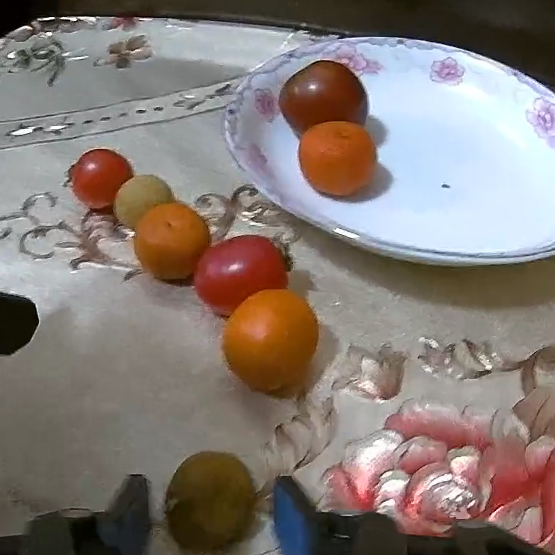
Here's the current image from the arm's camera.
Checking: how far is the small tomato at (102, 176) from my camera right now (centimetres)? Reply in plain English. The small tomato at (102, 176) is at a depth of 23.4 cm.
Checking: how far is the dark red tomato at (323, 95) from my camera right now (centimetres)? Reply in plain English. The dark red tomato at (323, 95) is at a depth of 22.6 cm.
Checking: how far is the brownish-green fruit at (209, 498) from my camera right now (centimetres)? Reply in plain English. The brownish-green fruit at (209, 498) is at a depth of 14.9 cm.
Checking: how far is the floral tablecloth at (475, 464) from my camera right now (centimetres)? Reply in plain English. The floral tablecloth at (475, 464) is at a depth of 16.4 cm.
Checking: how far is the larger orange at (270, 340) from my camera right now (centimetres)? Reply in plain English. The larger orange at (270, 340) is at a depth of 17.3 cm.
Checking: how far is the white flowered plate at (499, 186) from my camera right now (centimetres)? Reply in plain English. The white flowered plate at (499, 186) is at a depth of 22.5 cm.
